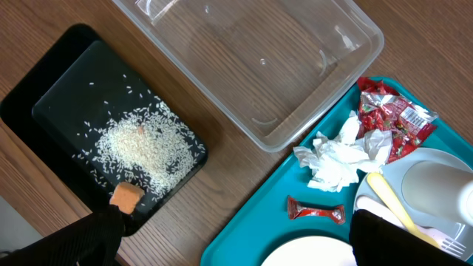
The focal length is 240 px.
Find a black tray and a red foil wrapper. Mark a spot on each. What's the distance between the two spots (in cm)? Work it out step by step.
Black tray: pixel (79, 62), depth: about 37.0 cm
Red foil wrapper: pixel (298, 210), depth: about 34.1 cm
Offset in the image plane: about 39.9 cm
Depth offset = 37.0 - 34.1 = 2.9 cm
Total distance = sqrt(offset in the image plane^2 + depth offset^2) = sqrt(39.9^2 + 2.9^2) = 40.0 cm
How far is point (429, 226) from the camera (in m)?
0.351
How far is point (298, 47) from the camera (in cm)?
35.8
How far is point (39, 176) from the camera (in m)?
0.385
